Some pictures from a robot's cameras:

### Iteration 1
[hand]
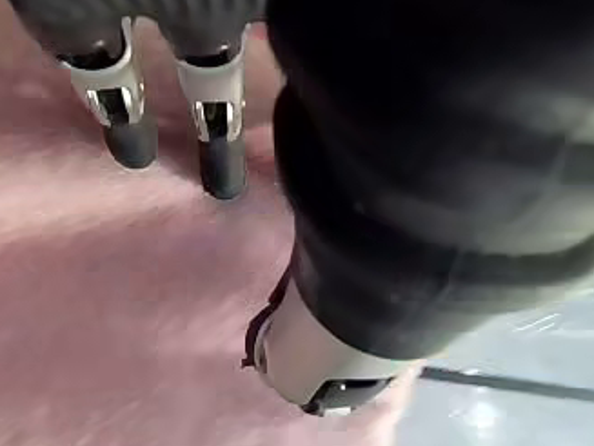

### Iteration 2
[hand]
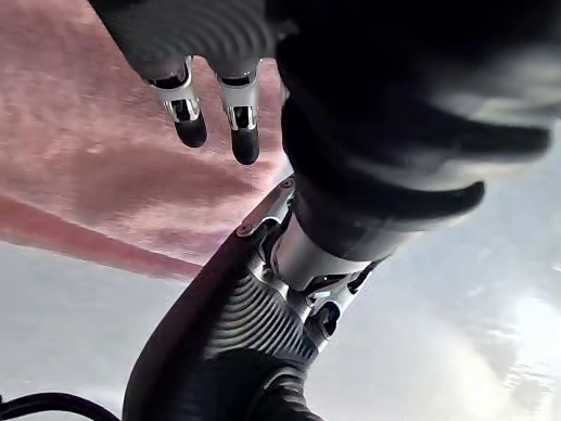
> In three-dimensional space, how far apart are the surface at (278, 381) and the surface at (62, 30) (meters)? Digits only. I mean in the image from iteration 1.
0.084
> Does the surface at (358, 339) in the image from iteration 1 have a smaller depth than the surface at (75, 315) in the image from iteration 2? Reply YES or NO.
YES
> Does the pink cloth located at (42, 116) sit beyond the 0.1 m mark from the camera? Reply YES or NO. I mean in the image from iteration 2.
YES
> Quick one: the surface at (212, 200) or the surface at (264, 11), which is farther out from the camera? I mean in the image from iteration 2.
surface at (212, 200)
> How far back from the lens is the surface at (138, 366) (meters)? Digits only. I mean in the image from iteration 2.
0.096
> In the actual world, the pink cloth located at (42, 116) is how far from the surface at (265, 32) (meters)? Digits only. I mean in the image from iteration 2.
0.169
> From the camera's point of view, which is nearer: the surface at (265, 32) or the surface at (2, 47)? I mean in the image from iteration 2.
surface at (265, 32)
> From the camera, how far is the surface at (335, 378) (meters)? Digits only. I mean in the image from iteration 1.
0.107
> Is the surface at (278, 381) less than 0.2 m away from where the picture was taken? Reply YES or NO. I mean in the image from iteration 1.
YES
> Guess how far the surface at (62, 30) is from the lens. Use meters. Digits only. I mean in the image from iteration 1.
0.092
